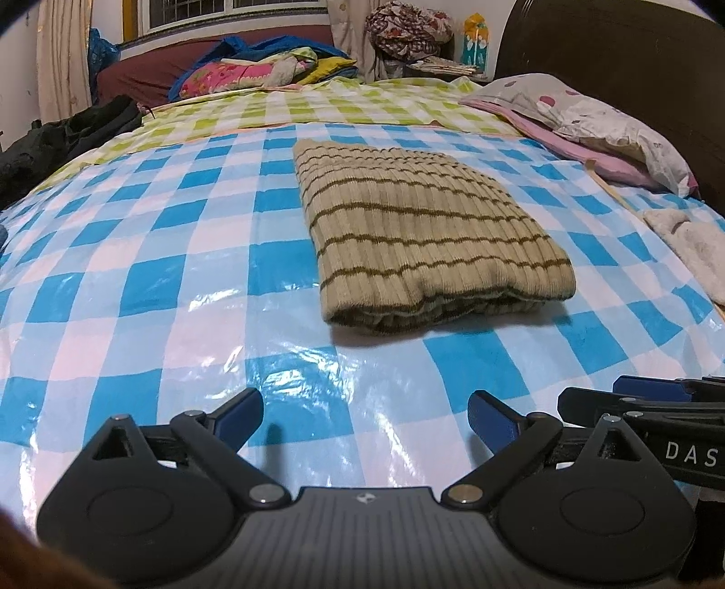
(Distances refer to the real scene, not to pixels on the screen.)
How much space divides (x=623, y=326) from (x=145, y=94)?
2.440 m

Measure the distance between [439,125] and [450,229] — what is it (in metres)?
0.553

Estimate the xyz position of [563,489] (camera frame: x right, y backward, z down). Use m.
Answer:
(0.041, -0.054, 0.036)

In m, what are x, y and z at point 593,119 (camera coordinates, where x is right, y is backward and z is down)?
(0.509, -0.530, -0.437)

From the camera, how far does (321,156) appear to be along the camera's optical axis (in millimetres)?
313

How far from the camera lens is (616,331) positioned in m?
0.227

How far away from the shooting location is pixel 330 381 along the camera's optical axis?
0.611 ft

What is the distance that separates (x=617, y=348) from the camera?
0.214 metres

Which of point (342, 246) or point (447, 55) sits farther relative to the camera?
point (447, 55)

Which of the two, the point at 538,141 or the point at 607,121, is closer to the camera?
the point at 607,121

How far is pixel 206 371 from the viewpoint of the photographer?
18.4 cm

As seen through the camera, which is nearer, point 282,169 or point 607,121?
point 282,169

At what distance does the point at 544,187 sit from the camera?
41.9 centimetres

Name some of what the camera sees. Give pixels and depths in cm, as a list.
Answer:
- pillow (589, 118): 53.7 cm
- green checked sheet (316, 104): 71.5 cm
- blue-and-white checked sheet (158, 281): 23.2 cm

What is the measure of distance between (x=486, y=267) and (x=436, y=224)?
54 mm

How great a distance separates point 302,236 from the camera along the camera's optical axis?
27.7 cm

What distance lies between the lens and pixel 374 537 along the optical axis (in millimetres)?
49

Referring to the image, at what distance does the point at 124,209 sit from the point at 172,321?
0.771ft
